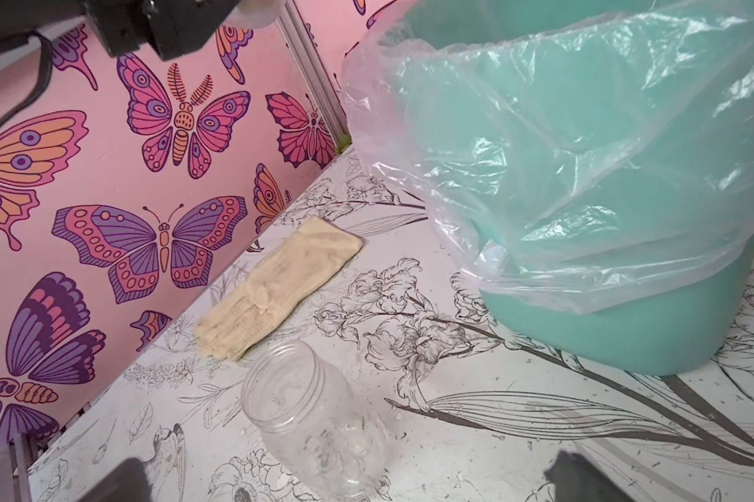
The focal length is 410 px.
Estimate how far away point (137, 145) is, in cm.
64.1
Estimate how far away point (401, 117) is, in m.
0.229
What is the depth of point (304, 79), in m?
0.808
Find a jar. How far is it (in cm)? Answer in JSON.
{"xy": [324, 433], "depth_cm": 29.1}
